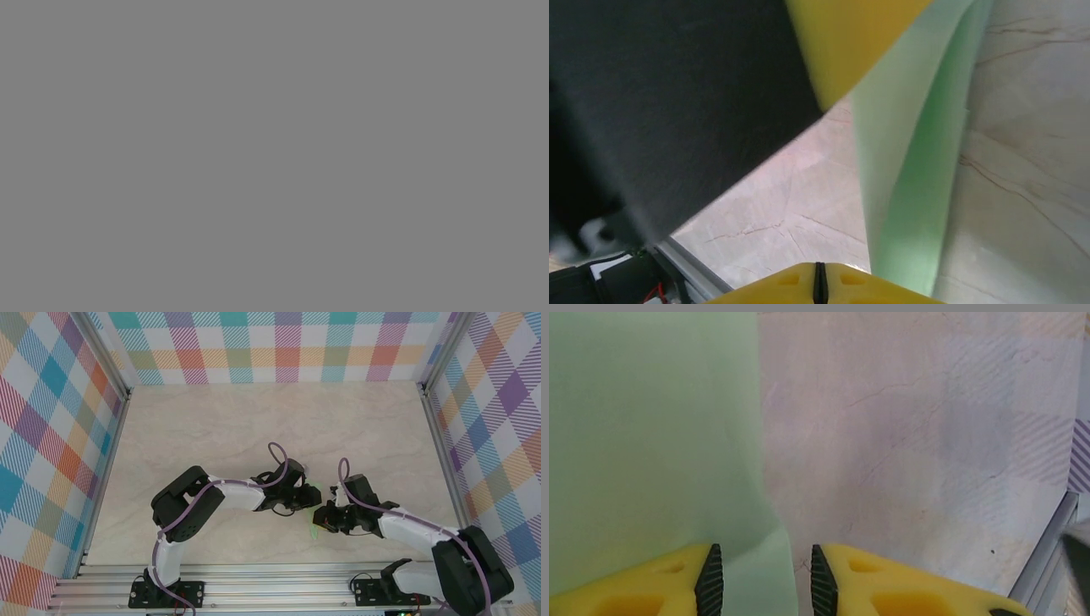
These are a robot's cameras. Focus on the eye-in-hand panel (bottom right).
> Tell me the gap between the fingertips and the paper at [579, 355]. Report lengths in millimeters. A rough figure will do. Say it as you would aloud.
Fifty-seven millimetres
